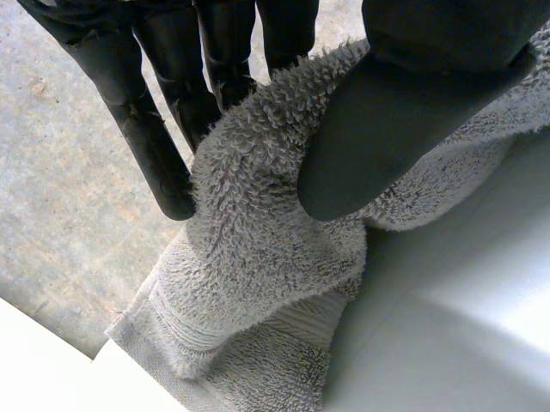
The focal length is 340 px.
The camera sees the spot at pixel (143, 260) at a depth of 677mm.
The spot at pixel (37, 140) appears at a camera distance of 597mm.
The camera is separated from the spot at pixel (25, 88) by 582mm.
From the spot at pixel (25, 88) to the spot at pixel (29, 336) it is 432mm.
Seen from the camera, the spot at pixel (48, 210) lies at a depth of 615mm.
The distance of the spot at pixel (53, 215) from the spot at pixel (48, 210) is about 11mm.
Along the camera's viewing axis, the spot at pixel (29, 336) is 583mm out.
Relative to the camera, the spot at pixel (53, 215) sits at a depth of 619mm.
